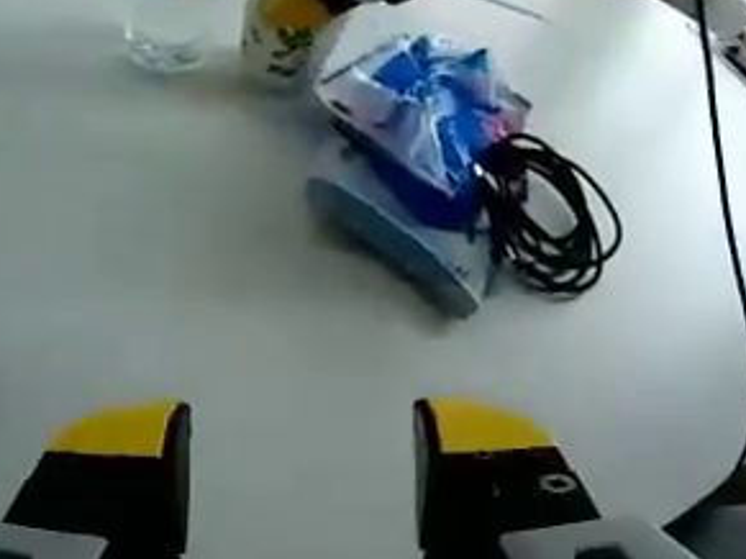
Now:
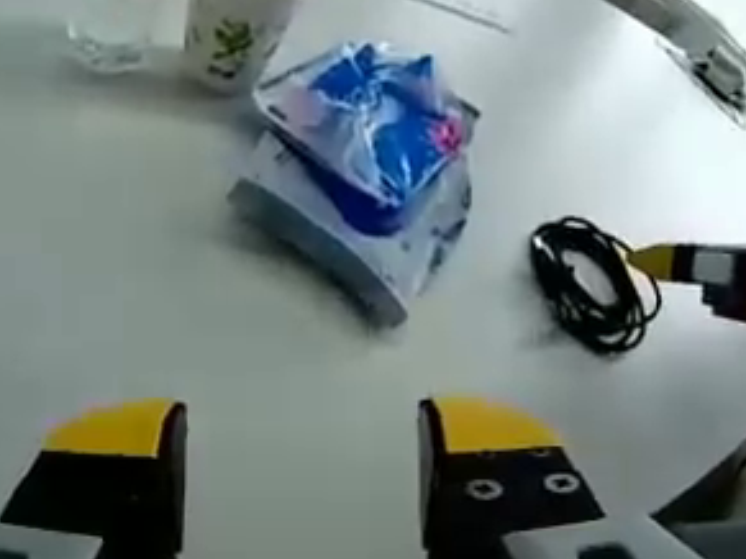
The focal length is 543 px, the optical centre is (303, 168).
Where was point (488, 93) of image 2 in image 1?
[533, 84]
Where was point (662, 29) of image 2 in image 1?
[693, 13]
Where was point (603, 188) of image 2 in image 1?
[642, 177]
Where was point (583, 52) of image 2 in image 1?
[618, 39]
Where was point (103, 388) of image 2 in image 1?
[187, 392]
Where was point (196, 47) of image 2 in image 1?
[255, 46]
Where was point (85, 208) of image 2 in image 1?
[156, 211]
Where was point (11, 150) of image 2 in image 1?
[74, 153]
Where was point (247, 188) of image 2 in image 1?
[317, 185]
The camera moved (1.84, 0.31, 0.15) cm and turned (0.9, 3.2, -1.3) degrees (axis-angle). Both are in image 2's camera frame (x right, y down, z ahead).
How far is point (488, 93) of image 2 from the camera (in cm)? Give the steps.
In image 1: (533, 84)
Lens distortion: too large to triangulate
Depth ≈ 49.2 cm
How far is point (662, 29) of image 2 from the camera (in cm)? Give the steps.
In image 1: (693, 13)
Lens distortion: too large to triangulate
Depth ≈ 227.2 cm
